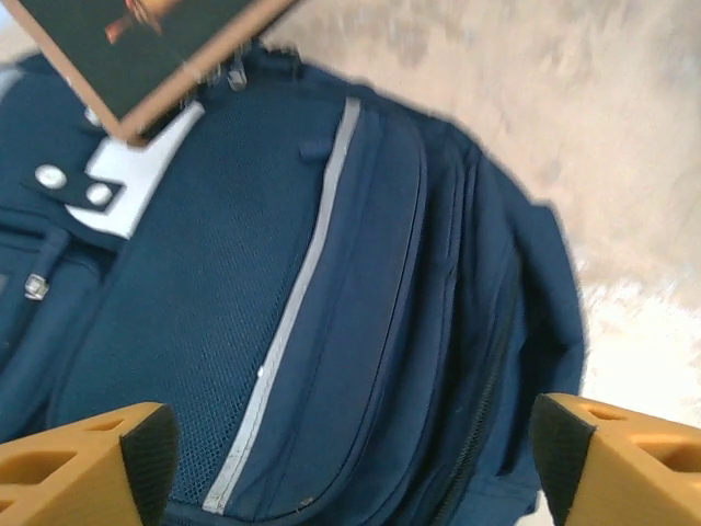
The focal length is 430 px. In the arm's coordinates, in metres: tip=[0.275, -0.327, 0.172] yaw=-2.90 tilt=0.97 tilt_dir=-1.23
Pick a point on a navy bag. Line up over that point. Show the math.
Navy bag: at (344, 298)
Spot straight below the gripper: (382, 455)
Error right in the image: about -0.015 m
Error up in the image: about 0.070 m
Image right, in the arm's axes = (cos(yaw), sin(yaw)) = (cos(-2.90), sin(-2.90)) = (-0.971, -0.239)
Image up, in the arm's axes = (-sin(yaw), cos(yaw)) = (0.239, -0.971)
Move = error right * image right + error up * image up = -0.015 * (-0.971, -0.239) + 0.070 * (0.239, -0.971) = (0.031, -0.064) m
Goal = tip + move = (0.275, -0.327) + (0.031, -0.064) = (0.306, -0.391) m
Length of the move = sqrt(0.031^2 + (-0.064)^2) = 0.071 m
Lined up to begin with (within 0.02 m)? 0.071 >= 0.02, so no
